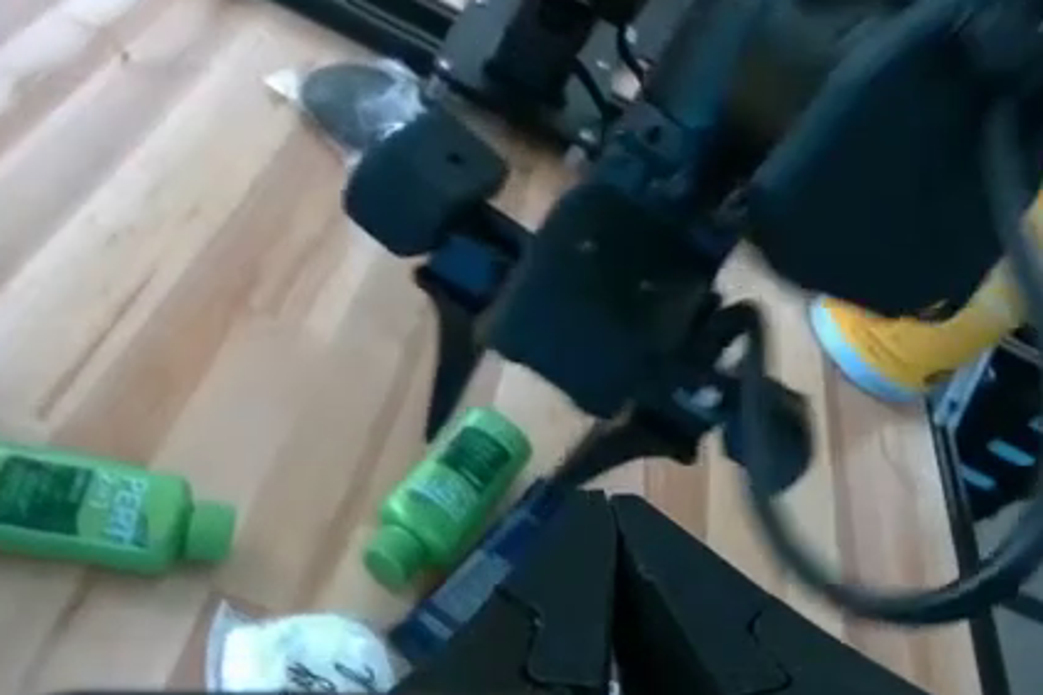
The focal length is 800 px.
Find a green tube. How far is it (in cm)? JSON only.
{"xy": [28, 499], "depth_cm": 27.8}
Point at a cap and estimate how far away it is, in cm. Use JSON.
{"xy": [210, 528], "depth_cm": 30.1}
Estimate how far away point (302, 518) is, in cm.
34.2
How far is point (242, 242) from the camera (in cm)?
41.4
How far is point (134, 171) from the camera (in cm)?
41.2
